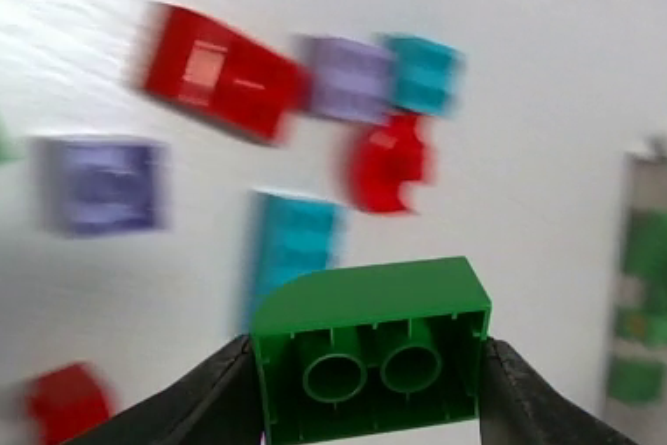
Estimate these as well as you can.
Along the image's horizontal, which way should someone push the red lego at pixel x=209, y=69 to move it toward the small red studded plastic brick at pixel x=69, y=402, left or right?
Options: left | right
left
To list the small red studded plastic brick at pixel x=69, y=402 after the red lego at pixel x=209, y=69 when naming things across the image from one edge to the other, which edge, right or left, do you begin at?
Options: left | right
right
First claim: the small red studded plastic brick at pixel x=69, y=402 is nearer the camera than the green brick at pixel x=365, y=349. Second claim: the green brick at pixel x=365, y=349 is nearer the camera than the small red studded plastic brick at pixel x=69, y=402. Which is false, the first claim or the second claim?
Options: the first claim | the second claim
the first claim
Suppose someone insists the small red studded plastic brick at pixel x=69, y=402 is not farther from the camera than the green brick at pixel x=365, y=349. Are they wrong or right?
Options: right | wrong
wrong
